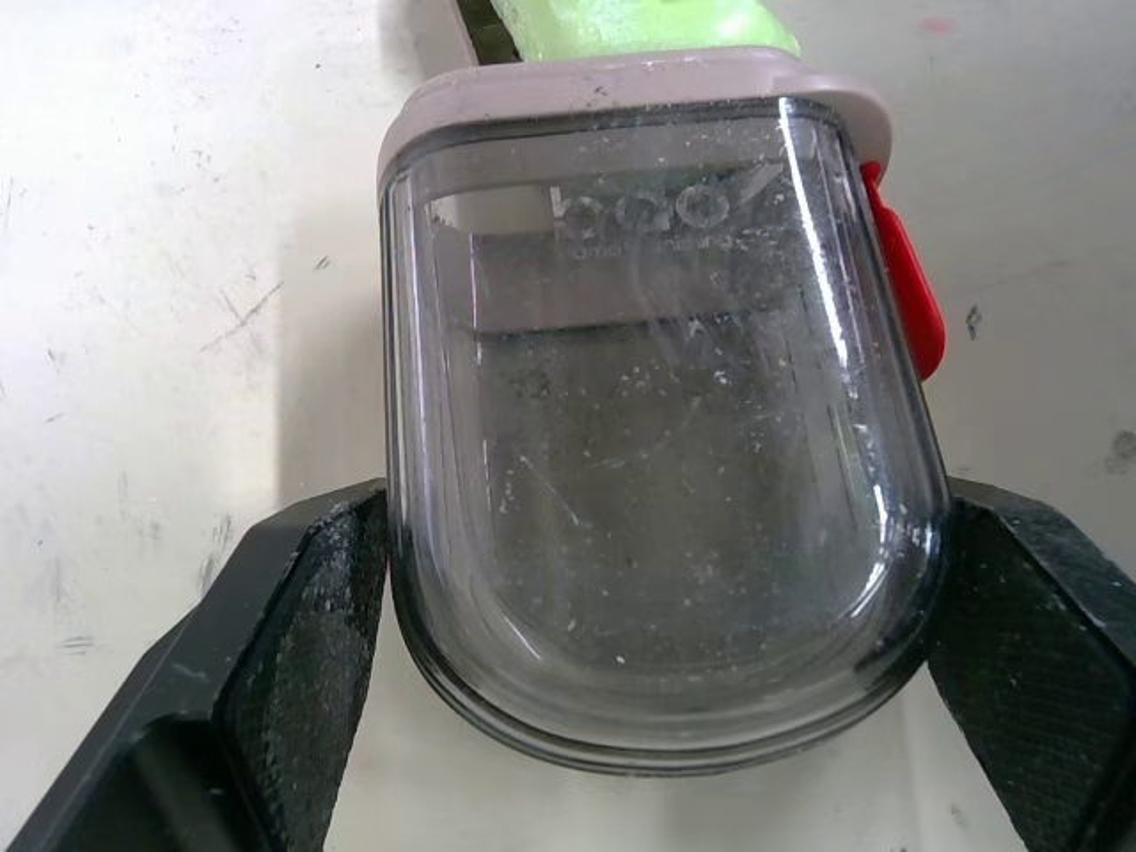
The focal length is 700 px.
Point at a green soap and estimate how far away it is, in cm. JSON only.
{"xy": [545, 27], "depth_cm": 11.3}
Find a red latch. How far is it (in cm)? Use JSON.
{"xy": [916, 302], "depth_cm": 9.6}
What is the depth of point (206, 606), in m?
0.07
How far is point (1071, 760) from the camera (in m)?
0.06
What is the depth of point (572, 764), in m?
0.08
